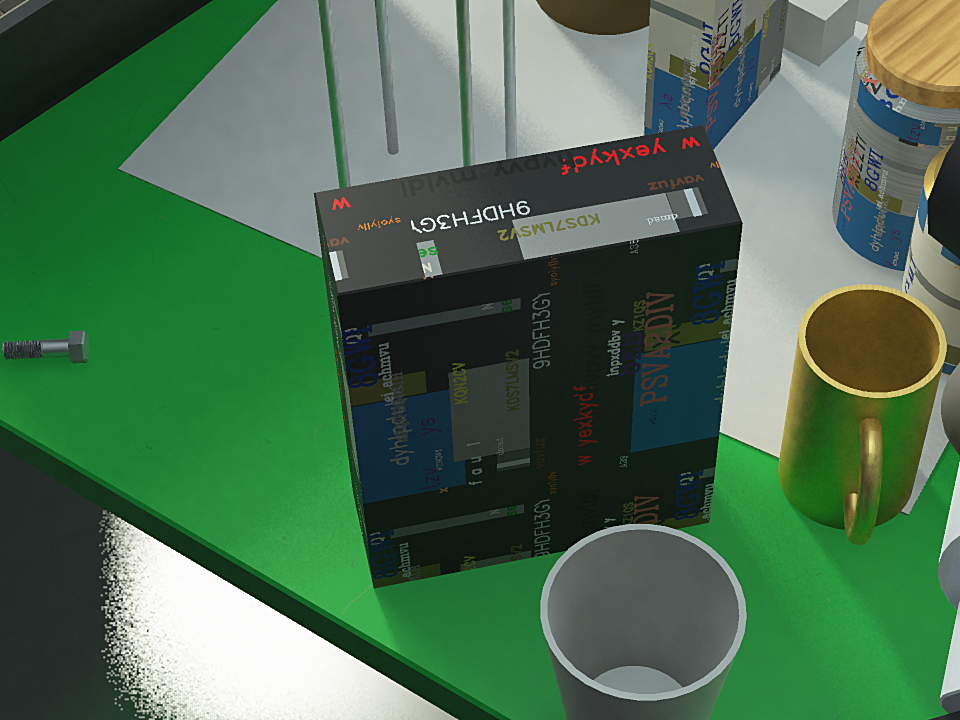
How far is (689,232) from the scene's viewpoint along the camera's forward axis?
818mm

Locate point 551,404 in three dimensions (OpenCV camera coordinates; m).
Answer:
(0.031, 0.019, 0.888)

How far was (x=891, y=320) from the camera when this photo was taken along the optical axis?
953mm

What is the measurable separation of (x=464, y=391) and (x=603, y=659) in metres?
0.152

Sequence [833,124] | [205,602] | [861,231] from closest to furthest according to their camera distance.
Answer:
[861,231] < [833,124] < [205,602]

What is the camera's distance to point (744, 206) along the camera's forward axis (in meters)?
1.118

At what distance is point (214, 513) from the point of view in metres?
1.002

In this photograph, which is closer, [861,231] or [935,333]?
[935,333]

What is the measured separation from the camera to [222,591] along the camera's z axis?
6.026ft

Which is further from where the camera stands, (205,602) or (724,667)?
(205,602)

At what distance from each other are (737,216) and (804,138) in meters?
0.344

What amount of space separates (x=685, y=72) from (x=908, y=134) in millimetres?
143

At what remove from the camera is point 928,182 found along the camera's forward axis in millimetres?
979

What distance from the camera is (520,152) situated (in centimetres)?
114.8

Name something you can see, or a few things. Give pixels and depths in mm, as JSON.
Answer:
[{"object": "cup", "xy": [641, 625], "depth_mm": 917}, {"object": "box", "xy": [531, 348], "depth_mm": 854}]

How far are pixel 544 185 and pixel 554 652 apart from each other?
19.2 cm

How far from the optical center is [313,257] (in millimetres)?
1105

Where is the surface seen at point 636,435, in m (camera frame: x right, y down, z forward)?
(0.071, 0.034, 0.920)
